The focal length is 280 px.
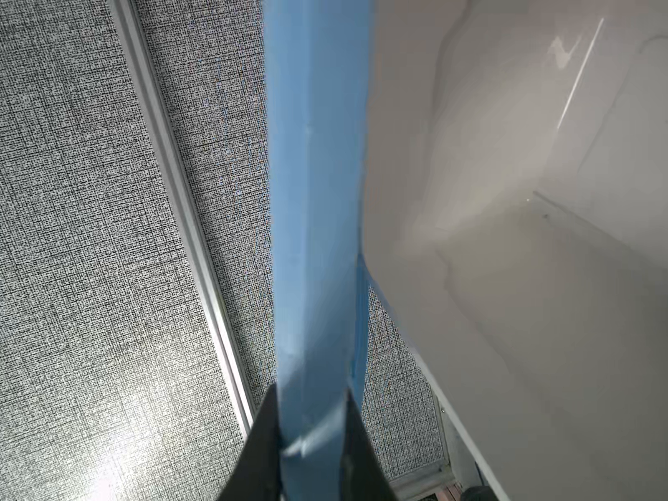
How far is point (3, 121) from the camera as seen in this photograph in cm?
37.6

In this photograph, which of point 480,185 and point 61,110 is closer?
point 480,185

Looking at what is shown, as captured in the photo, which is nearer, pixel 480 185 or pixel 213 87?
pixel 480 185

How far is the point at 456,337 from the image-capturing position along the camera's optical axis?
0.736 ft

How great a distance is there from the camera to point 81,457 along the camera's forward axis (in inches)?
18.48

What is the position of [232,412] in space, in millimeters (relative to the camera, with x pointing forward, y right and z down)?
(541, -202, 297)

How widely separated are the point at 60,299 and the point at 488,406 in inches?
24.02

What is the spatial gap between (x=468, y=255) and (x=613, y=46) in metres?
0.163

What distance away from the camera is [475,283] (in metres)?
0.255

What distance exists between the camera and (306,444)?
66 mm

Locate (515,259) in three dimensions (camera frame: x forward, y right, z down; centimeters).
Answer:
(26.8, 15.8, 0.7)

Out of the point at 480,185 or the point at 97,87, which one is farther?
the point at 97,87

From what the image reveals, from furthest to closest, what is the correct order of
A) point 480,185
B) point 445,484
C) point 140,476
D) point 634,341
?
1. point 445,484
2. point 140,476
3. point 480,185
4. point 634,341

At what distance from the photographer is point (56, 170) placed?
40.5cm

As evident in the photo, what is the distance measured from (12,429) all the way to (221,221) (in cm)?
48.9

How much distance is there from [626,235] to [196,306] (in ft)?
1.802

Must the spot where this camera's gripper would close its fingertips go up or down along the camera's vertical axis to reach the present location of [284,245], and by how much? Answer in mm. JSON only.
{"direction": "up", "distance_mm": 48}

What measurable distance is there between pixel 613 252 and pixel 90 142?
26.12 inches

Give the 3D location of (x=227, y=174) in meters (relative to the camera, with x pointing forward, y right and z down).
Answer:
(0.483, -0.193, -0.129)

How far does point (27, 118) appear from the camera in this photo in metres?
0.385

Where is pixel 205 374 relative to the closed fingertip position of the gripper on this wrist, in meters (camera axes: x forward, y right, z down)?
(0.421, -0.234, 0.174)

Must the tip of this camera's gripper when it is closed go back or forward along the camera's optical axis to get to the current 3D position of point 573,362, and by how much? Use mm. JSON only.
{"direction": "forward", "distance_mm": 109}

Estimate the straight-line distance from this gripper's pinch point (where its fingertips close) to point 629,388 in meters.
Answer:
0.208

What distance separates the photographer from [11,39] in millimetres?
366

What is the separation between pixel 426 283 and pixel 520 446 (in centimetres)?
11.7

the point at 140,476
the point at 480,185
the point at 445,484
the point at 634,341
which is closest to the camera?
the point at 634,341

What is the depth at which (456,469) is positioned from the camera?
0.639 meters
